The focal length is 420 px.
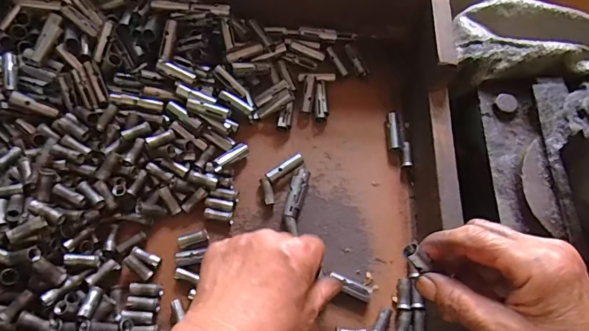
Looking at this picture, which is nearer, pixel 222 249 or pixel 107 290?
pixel 222 249

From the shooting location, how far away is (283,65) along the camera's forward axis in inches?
16.54

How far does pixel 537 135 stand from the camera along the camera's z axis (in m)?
0.365

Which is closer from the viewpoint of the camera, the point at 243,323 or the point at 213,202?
the point at 243,323

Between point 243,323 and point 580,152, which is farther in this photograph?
point 580,152

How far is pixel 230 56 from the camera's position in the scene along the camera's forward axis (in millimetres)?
395

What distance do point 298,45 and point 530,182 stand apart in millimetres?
243

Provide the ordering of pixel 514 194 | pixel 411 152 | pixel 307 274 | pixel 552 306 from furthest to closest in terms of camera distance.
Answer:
1. pixel 411 152
2. pixel 514 194
3. pixel 307 274
4. pixel 552 306

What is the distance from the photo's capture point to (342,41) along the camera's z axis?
0.436 metres

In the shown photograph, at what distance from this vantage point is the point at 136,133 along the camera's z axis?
359mm

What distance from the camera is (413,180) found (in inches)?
15.43

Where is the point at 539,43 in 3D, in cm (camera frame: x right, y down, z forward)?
(21.9, -10.9, 38.2)

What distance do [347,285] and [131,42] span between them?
286mm

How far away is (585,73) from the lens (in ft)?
1.242

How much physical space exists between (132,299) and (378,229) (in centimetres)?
21.4

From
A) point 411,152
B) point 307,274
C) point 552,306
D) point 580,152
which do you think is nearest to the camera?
point 552,306

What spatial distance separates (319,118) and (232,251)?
17.6 cm

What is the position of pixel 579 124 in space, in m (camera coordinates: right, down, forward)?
(0.235, -0.034, 0.353)

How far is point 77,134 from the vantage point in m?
0.346

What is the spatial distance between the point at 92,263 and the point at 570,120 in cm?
40.6

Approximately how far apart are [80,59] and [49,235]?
0.506ft

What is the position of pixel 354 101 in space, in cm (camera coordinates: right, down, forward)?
(5.9, -6.4, 42.0)

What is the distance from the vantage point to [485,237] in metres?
0.245
